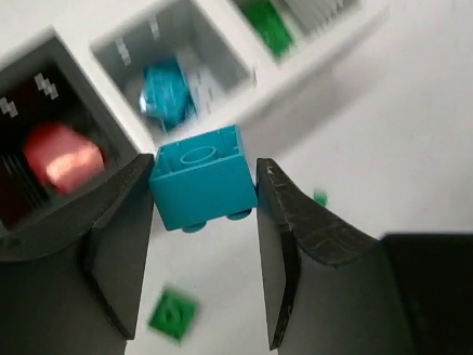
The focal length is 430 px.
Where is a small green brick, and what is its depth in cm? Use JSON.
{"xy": [176, 310], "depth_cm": 34.2}
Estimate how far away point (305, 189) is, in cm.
38.5
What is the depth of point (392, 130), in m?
0.40
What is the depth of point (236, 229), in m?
0.38
